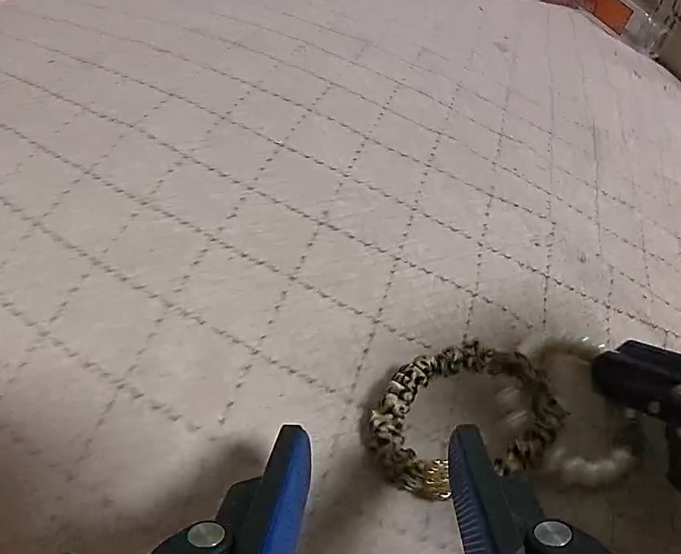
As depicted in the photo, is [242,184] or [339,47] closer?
[242,184]

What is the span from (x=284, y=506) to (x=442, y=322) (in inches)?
4.49

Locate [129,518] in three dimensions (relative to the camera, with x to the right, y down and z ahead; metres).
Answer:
(-0.061, 0.067, 0.119)

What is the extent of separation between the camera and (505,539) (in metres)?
0.07

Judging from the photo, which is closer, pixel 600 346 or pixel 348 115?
pixel 600 346

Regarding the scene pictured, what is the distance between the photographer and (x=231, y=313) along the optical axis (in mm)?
170

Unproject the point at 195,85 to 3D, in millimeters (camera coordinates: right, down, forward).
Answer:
(-80, -104, 249)

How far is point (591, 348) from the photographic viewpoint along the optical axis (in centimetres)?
19.6

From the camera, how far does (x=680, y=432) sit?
0.12 meters

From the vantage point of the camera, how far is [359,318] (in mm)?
181

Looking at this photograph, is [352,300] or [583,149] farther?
[583,149]

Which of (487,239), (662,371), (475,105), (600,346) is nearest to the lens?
(662,371)

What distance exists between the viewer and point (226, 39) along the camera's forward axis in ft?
0.95

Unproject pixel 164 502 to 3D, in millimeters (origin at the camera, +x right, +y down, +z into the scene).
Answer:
(-52, 63, 125)

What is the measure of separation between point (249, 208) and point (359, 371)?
8.3 centimetres

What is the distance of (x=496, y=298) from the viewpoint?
0.663 ft

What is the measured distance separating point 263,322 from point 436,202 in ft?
0.35

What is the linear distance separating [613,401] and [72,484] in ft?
0.67

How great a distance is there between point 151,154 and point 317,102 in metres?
0.10

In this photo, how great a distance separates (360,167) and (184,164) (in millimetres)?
83

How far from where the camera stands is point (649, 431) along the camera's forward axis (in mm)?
174

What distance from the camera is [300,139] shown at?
0.775 ft

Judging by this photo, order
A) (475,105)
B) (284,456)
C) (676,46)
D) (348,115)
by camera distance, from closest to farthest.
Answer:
1. (284,456)
2. (348,115)
3. (475,105)
4. (676,46)
